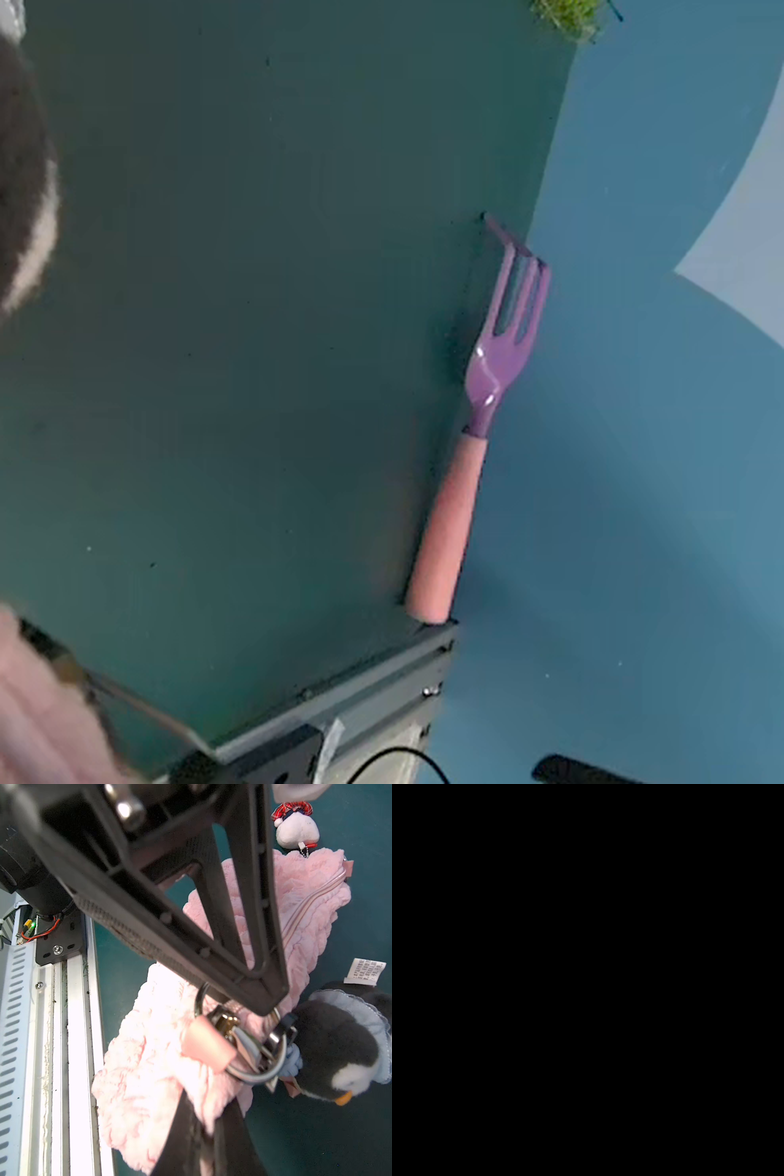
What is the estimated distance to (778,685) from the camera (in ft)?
2.195

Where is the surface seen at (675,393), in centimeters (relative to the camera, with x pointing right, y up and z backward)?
(16.0, -0.1, -66.9)

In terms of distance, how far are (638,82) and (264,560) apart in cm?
37.2

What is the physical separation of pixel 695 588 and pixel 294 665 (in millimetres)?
275

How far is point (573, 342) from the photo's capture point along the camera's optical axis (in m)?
0.684

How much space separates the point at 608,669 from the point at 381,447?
24.6 centimetres

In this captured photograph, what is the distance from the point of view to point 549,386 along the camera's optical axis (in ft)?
2.265

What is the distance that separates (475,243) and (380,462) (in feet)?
0.400

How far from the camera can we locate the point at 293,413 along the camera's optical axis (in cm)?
43.2

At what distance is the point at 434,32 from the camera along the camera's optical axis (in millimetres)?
454

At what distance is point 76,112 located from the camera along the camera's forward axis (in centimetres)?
26.6

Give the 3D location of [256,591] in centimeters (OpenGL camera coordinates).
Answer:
(-6.1, -7.9, -45.0)

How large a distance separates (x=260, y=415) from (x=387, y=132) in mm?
121

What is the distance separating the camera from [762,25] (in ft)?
2.103

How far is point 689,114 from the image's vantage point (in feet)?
2.144

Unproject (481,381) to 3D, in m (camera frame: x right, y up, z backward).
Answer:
(0.045, 0.005, -0.621)

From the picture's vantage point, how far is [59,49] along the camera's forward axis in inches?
10.02
